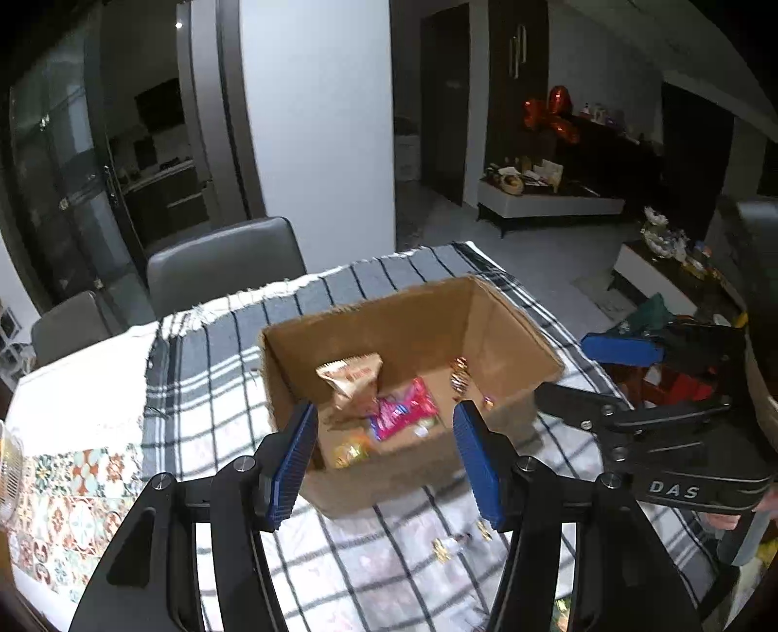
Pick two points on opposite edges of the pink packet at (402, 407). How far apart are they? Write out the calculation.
True size ≈ 7.8 cm
Endpoints: (371, 424), (430, 394)
Size in pixels = √((430 - 371)² + (424 - 394)²) = 66 px
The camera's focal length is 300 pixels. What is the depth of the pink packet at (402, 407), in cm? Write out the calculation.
Distance from the camera = focal length × true size / size in pixels = 300 × 7.8 / 66 = 35.5 cm
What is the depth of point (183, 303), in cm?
54.6
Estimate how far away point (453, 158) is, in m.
2.48
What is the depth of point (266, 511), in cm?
6.4
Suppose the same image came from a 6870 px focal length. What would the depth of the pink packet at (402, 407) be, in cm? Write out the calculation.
Distance from the camera = focal length × true size / size in pixels = 6870 × 7.8 / 66 = 811.9 cm
